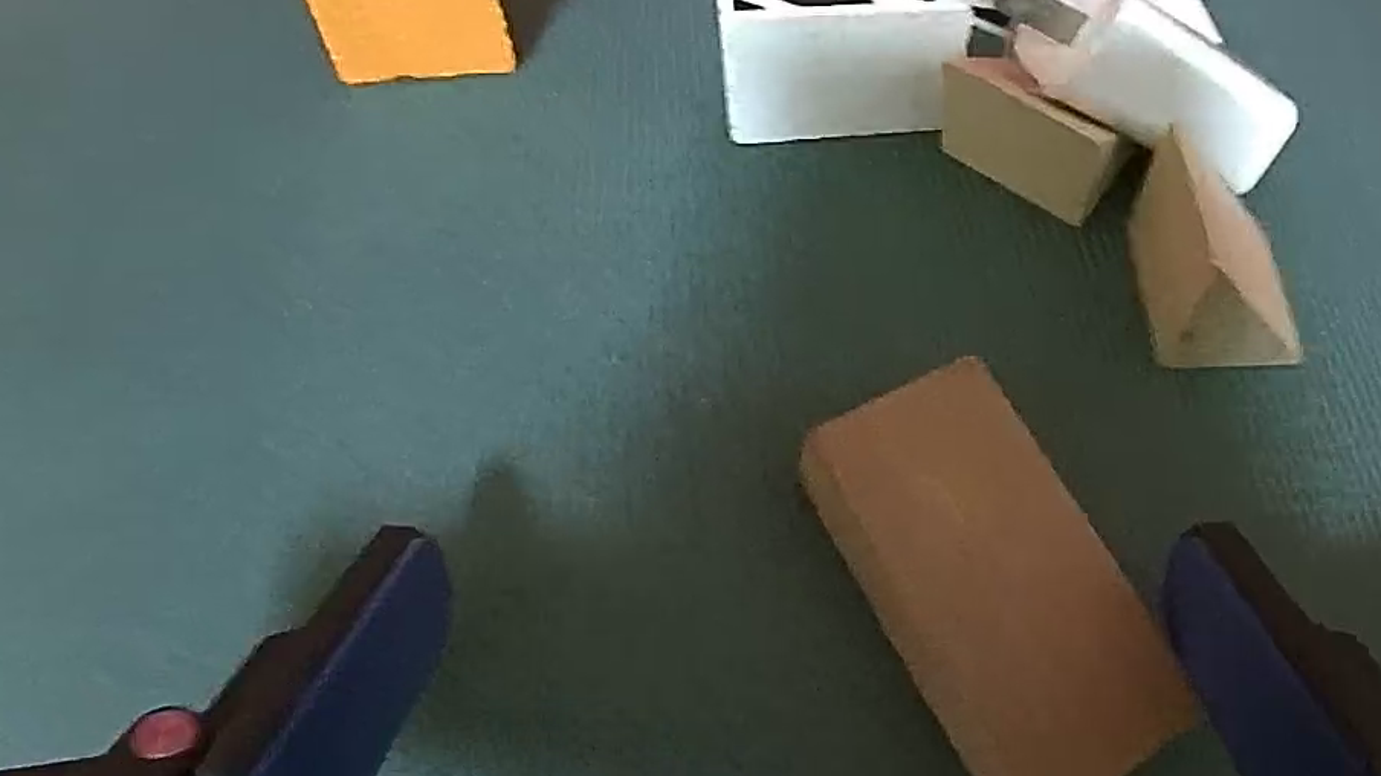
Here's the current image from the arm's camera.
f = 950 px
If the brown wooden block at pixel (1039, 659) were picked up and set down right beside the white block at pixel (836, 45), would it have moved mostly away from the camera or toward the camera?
Away from the camera
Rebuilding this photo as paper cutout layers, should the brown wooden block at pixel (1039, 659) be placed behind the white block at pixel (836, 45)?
No
